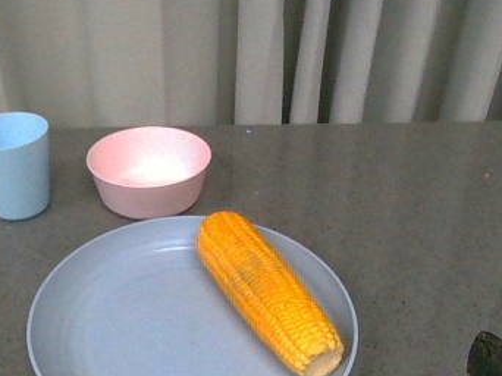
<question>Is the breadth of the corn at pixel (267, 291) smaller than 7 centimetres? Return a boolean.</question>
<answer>true</answer>
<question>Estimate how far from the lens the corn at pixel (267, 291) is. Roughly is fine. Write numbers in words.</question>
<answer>forty centimetres</answer>
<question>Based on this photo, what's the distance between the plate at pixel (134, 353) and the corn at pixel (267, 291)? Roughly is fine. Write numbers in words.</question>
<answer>ten centimetres</answer>
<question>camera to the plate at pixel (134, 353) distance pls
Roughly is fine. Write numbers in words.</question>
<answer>forty-one centimetres</answer>
